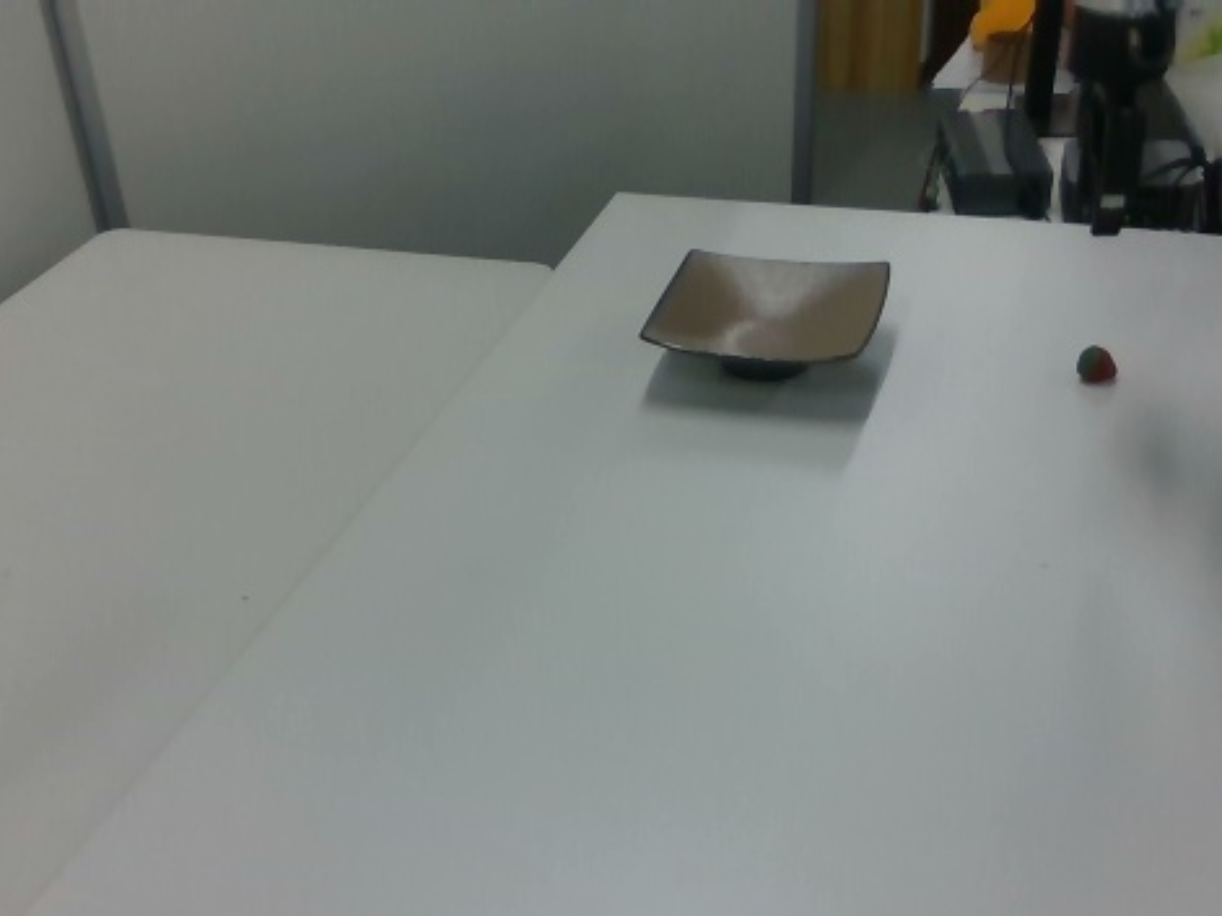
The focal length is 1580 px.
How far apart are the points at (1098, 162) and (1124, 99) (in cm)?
4.9
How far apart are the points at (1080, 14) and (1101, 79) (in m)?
0.056
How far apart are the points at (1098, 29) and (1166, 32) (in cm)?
5.1
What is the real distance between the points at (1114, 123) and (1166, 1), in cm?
9.1
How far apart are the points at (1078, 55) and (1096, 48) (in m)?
0.019
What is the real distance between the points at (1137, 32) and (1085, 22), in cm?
4.0
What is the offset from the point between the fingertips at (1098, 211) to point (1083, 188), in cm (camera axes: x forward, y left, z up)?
3.3, 0.1, 2.8
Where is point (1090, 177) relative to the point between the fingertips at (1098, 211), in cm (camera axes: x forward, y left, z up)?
2.7, -0.3, 3.6
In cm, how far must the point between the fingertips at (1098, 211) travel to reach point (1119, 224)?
5.1
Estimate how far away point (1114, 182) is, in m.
1.218
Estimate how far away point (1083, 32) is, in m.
1.208
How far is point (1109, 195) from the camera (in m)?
1.240
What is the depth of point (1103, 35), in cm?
119.5
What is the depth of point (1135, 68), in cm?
120.1
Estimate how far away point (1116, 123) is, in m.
1.196
